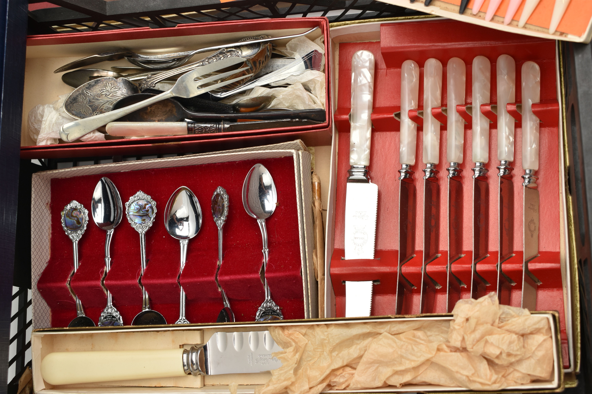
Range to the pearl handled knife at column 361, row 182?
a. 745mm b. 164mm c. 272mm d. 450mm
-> d. 450mm
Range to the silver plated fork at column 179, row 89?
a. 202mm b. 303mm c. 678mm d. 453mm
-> d. 453mm
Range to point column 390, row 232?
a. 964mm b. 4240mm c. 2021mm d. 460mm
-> d. 460mm
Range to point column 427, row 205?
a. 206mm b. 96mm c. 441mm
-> c. 441mm
